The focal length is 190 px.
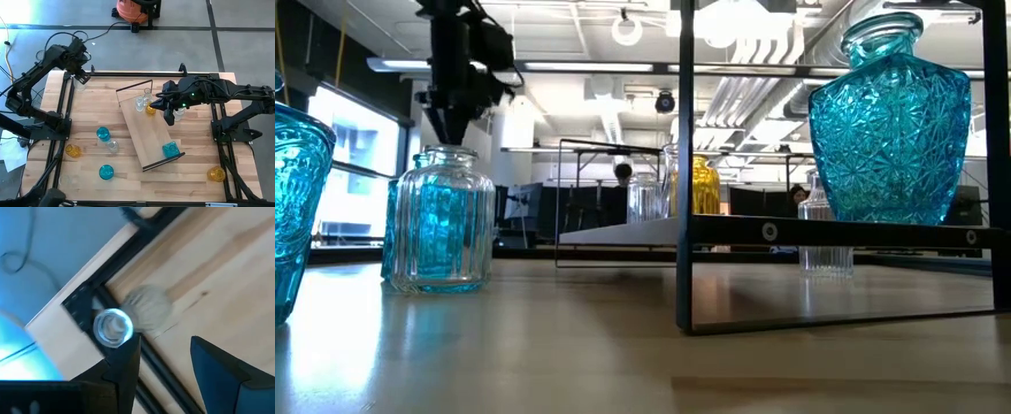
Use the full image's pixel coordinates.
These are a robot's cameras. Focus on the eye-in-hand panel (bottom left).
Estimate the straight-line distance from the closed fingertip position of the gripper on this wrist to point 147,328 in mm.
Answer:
197

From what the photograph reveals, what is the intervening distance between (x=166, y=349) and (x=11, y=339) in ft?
5.489

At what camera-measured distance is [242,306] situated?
0.257m

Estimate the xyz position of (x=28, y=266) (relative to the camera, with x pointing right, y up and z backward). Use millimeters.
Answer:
(-791, 321, -1412)

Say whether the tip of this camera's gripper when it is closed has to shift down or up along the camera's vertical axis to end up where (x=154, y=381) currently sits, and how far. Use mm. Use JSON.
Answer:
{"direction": "down", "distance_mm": 99}

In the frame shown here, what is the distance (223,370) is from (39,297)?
156.3 centimetres

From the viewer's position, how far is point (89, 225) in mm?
1227

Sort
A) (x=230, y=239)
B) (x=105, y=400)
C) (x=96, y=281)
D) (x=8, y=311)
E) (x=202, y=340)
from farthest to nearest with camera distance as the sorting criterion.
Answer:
(x=8, y=311) → (x=96, y=281) → (x=230, y=239) → (x=202, y=340) → (x=105, y=400)

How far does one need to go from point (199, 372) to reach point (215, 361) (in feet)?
0.064

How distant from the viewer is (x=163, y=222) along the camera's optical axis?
26.2cm

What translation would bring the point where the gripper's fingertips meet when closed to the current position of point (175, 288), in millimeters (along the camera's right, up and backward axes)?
(39, 53, -174)

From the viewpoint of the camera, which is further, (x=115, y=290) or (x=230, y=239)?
(x=115, y=290)

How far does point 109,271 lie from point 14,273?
4.843 feet

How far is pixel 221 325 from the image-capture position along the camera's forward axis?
269 millimetres

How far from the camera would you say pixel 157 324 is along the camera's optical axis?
299mm

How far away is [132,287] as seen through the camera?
0.988ft

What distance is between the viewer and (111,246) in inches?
11.21

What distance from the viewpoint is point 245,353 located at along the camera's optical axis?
26.5cm

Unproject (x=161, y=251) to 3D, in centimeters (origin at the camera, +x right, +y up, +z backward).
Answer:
(3.6, 8.9, -27.9)

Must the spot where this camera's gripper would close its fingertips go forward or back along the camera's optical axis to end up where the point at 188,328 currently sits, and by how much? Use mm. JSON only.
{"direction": "forward", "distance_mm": 177}

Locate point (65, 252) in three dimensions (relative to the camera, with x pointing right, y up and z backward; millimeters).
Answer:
(-490, 395, -1309)

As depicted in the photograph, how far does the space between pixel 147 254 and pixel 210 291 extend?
0.110 meters

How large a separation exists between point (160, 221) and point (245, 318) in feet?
0.606

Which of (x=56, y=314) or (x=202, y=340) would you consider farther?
(x=56, y=314)

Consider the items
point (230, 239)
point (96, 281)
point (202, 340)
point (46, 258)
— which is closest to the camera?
point (202, 340)

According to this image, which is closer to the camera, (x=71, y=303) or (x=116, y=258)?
(x=116, y=258)

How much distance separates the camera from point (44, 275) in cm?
138.7
